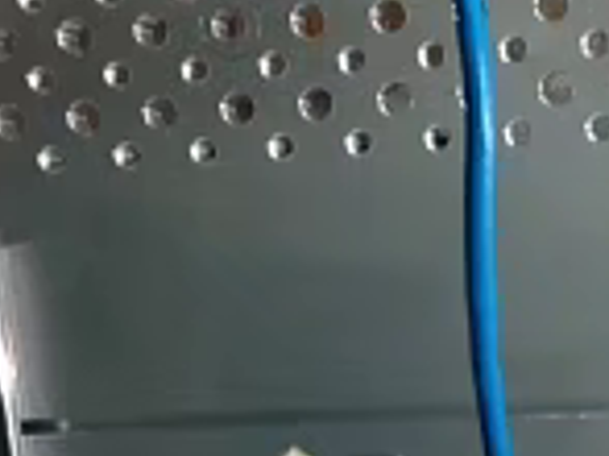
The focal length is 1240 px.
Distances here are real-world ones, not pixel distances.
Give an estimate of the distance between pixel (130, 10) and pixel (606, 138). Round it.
12 centimetres.
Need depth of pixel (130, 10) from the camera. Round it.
33 centimetres.
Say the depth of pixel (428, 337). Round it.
32 centimetres.
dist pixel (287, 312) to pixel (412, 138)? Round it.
6 centimetres.
